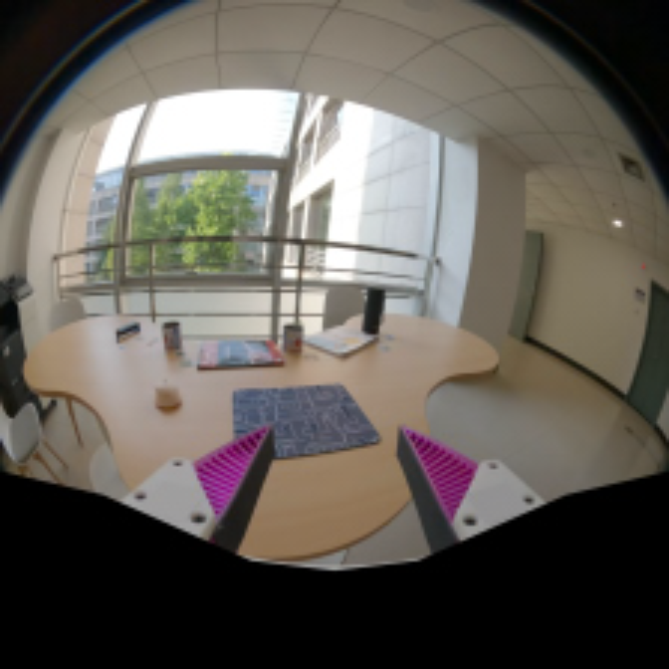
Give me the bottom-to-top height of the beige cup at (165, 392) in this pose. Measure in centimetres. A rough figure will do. Its top is 4 centimeters up.
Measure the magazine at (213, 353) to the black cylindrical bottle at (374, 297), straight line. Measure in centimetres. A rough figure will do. I get 71 centimeters.
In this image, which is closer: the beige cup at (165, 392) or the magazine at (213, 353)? The beige cup is closer to the camera.
